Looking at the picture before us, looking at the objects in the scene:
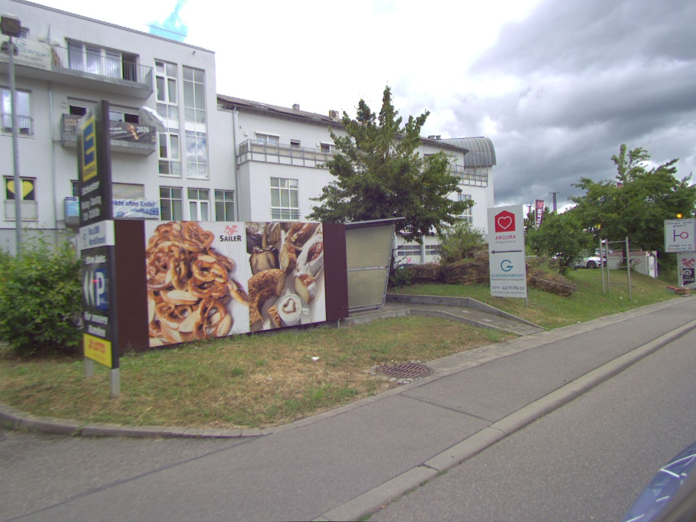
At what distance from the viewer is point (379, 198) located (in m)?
15.0

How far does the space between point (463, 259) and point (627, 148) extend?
22624 mm

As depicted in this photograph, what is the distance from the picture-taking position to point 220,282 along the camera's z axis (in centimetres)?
786

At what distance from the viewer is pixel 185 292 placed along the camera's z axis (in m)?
7.49

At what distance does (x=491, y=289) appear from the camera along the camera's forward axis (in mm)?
12764

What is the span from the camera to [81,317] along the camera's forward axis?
723cm

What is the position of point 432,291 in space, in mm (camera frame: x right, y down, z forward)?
(2439, 855, 12637)

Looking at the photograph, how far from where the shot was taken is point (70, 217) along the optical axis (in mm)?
22176

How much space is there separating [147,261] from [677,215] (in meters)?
30.7

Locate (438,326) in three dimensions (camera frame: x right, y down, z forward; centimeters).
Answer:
(183, 127, 891)

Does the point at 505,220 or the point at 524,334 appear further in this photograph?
the point at 505,220

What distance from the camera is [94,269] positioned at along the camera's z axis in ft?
23.4

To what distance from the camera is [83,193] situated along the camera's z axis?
24039mm

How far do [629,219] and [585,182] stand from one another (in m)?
4.61

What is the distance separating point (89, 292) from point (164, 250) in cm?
131

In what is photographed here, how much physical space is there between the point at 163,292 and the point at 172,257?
1.91 feet

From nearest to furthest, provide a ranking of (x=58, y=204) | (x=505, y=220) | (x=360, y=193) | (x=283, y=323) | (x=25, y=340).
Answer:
(x=25, y=340)
(x=283, y=323)
(x=505, y=220)
(x=360, y=193)
(x=58, y=204)

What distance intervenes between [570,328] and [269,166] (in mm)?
23724

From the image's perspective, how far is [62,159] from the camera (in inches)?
914

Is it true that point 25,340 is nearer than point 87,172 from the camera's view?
Yes

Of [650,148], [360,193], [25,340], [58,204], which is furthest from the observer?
[650,148]

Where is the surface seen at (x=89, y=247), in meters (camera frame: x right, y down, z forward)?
(-4.07, -0.20, 6.62)

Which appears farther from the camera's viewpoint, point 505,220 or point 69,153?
point 69,153
